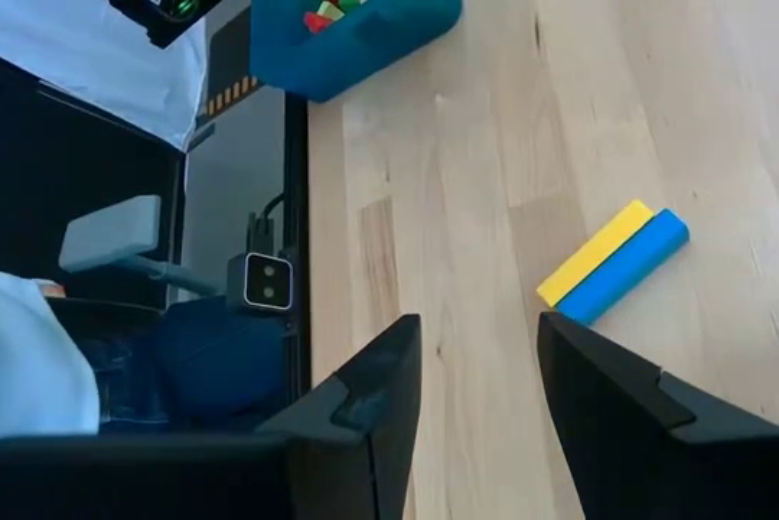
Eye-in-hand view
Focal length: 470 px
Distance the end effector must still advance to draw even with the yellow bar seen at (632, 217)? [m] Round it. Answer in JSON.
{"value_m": 0.14}
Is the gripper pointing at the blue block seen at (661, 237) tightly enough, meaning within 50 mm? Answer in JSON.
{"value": false}
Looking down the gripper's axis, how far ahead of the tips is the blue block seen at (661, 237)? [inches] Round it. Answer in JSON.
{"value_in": 5}
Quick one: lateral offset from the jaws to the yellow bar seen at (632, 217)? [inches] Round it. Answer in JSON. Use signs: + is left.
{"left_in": -4}
